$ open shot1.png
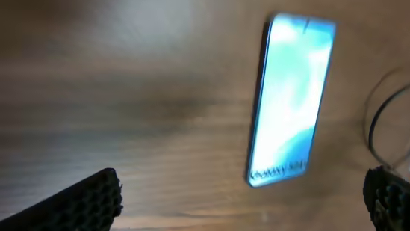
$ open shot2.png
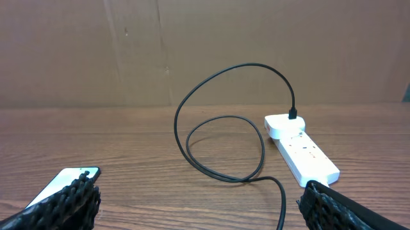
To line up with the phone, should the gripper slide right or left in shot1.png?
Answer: Right.
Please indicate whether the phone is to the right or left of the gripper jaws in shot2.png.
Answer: Left.
